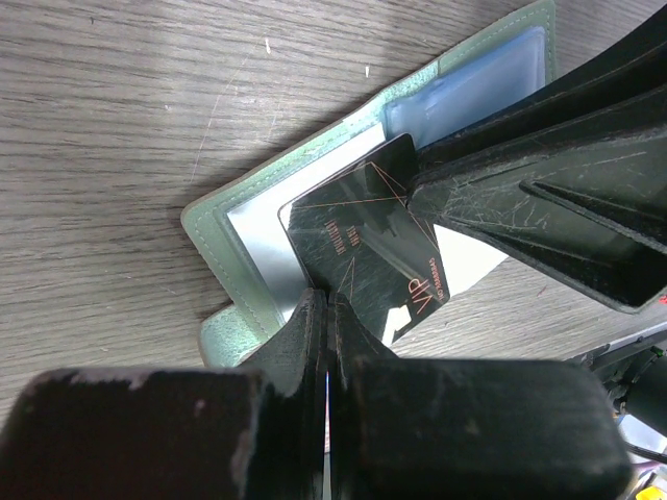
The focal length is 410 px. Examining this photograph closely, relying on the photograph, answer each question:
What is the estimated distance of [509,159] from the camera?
11.6cm

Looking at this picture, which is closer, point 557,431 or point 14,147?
point 557,431

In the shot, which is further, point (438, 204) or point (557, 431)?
point (438, 204)

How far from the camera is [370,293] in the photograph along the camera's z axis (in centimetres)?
15.9

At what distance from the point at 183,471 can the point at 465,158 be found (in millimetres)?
120

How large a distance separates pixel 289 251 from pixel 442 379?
10.7 cm

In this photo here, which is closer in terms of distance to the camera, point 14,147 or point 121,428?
point 121,428

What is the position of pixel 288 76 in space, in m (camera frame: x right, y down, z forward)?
(-0.014, -0.052, 0.120)

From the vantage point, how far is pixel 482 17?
0.481 ft

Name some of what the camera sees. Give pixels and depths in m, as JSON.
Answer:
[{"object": "black card marked VIP", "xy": [360, 239], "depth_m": 0.147}]

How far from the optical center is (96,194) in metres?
0.107

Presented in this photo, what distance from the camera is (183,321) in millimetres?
134

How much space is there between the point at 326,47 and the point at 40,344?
0.120 metres

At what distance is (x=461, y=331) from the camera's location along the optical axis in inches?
8.60

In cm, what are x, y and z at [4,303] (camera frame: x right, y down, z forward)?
(-8.6, 1.3, 10.6)

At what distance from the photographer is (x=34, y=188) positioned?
100 millimetres

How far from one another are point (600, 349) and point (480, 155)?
0.294 meters

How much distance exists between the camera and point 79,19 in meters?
0.092
